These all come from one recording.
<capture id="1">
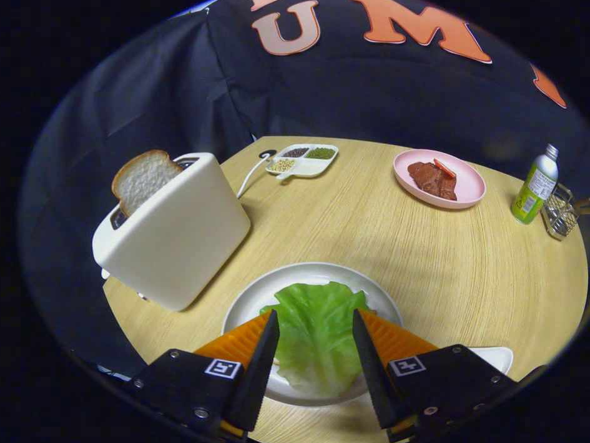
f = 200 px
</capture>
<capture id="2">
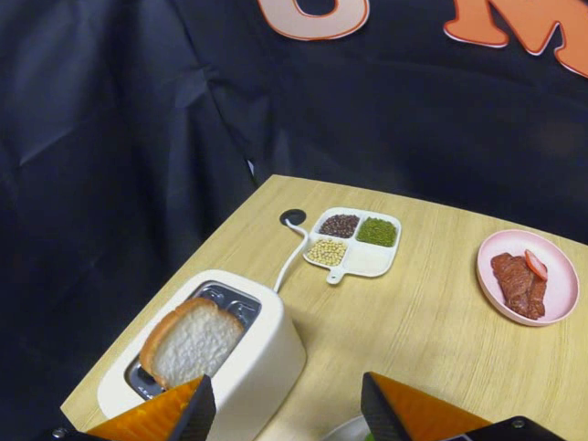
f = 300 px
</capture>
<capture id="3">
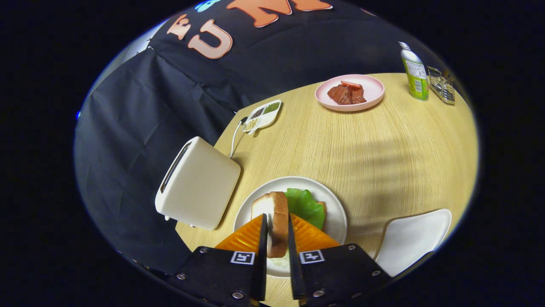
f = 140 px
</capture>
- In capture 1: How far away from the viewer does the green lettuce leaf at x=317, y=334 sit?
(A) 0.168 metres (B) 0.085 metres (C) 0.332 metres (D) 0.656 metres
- A
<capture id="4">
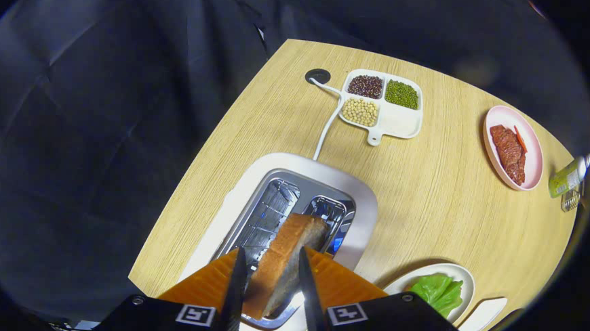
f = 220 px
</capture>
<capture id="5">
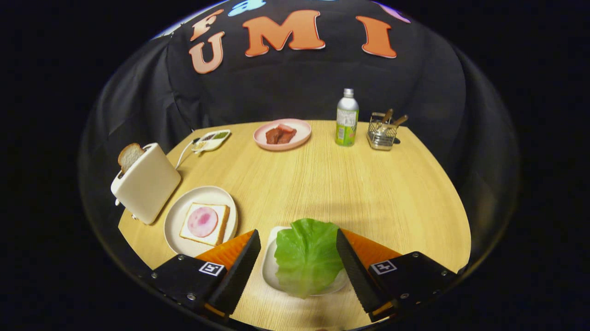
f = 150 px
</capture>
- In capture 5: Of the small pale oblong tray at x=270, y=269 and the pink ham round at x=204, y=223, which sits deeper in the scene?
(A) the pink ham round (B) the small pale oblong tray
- A
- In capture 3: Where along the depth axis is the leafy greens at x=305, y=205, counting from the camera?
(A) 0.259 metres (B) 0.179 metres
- B
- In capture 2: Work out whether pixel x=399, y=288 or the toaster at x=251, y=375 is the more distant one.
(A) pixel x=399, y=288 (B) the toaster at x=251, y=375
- A
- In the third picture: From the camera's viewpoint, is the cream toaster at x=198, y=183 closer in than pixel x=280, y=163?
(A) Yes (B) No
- A
